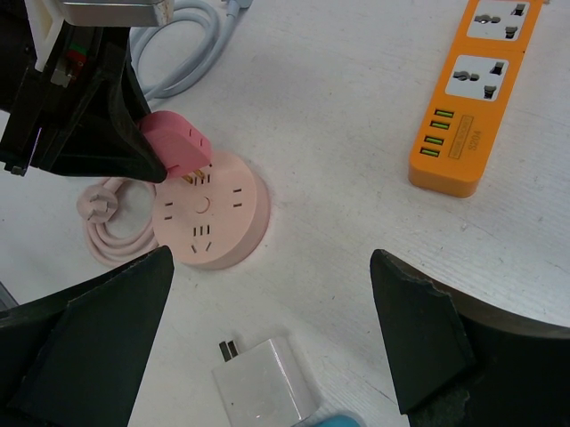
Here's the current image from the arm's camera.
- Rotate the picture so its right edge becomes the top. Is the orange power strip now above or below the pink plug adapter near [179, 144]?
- Above.
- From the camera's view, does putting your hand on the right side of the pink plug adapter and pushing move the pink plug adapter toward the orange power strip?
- No.
